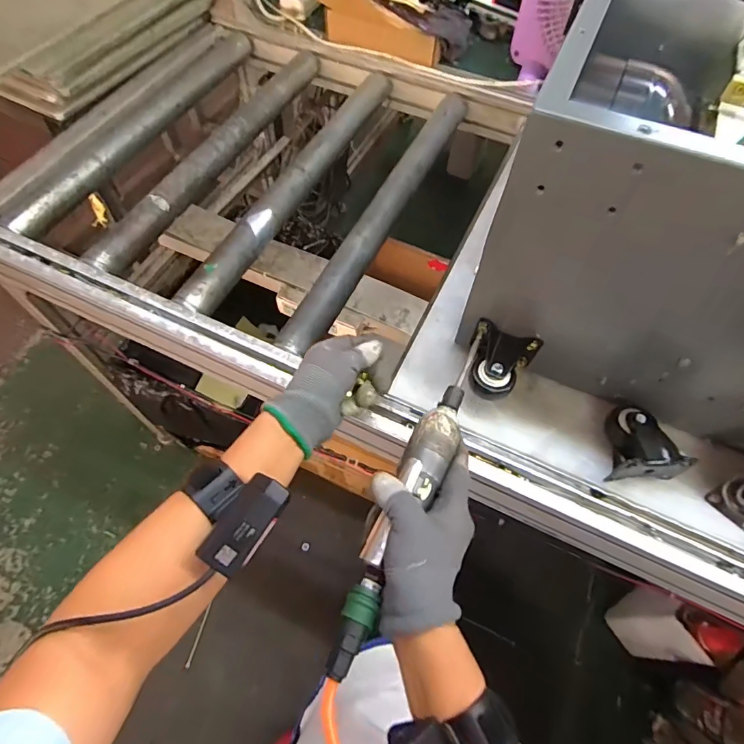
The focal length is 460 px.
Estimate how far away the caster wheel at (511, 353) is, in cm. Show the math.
Endpoints: (509, 333), (486, 398)
Actual size ≈ 7.2 cm
Apparent size = √((509 - 486)² + (398 - 333)²) = 69 px
Distance from the camera = focal length × actual size / apparent size = 460 × 7.2 / 69 = 48.0 cm
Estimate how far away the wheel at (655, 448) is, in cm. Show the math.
Endpoints: (612, 459), (697, 460)
Actual size ≈ 8.4 cm
Apparent size = √((697 - 612)² + (460 - 459)²) = 85 px
Distance from the camera = focal length × actual size / apparent size = 460 × 8.4 / 85 = 45.5 cm
